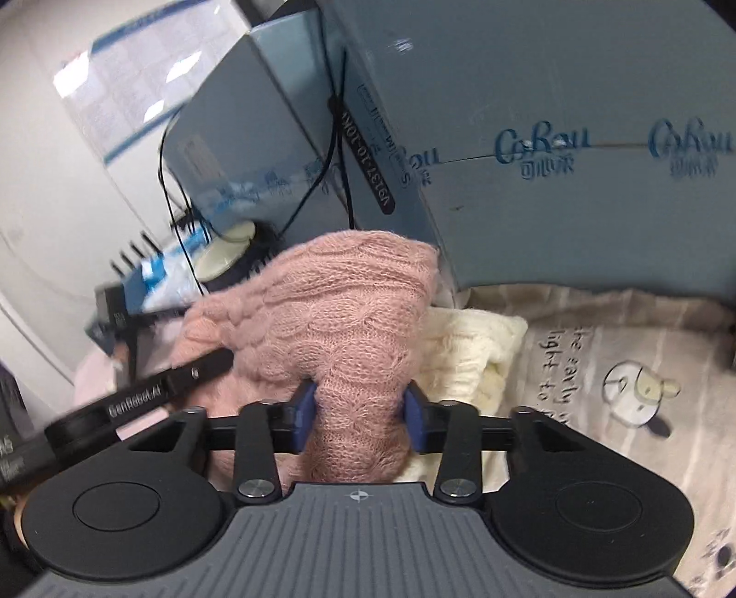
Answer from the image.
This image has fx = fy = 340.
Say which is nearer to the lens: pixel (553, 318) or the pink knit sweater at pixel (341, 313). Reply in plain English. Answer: Between pixel (553, 318) and the pink knit sweater at pixel (341, 313), the one that comes first in depth is the pink knit sweater at pixel (341, 313).
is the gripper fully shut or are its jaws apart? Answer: open, jaws apart
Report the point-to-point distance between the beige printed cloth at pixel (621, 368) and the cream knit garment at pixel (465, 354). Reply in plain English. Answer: The vector from the beige printed cloth at pixel (621, 368) to the cream knit garment at pixel (465, 354) has a length of 107 millimetres.
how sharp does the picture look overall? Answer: it's a bit soft and grainy, with the background on the left looking blurrier.
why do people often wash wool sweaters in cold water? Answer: hot water can make the wool shrink and felt.
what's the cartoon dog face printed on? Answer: the beige cloth
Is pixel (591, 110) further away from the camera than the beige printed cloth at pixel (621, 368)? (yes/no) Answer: no
